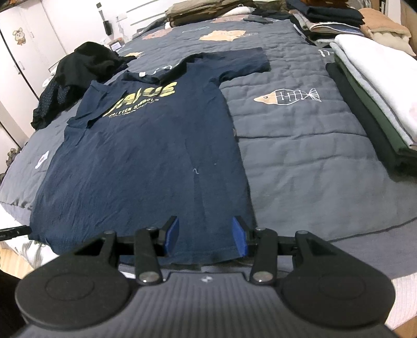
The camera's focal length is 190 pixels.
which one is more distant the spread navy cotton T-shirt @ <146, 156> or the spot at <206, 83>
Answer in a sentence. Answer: The spot at <206, 83>, it's more distant.
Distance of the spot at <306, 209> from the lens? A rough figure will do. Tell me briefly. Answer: Maybe 8in.
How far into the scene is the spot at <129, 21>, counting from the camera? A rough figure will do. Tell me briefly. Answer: Depth: 56in.
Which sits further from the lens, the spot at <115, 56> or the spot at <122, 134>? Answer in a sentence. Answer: The spot at <115, 56> sits farther back.
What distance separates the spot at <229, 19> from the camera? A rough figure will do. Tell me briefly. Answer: 39in or so.
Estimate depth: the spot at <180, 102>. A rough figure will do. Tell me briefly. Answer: Depth: 16in.
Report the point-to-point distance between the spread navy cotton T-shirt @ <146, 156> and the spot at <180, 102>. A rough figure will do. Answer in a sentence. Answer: I get 6in.
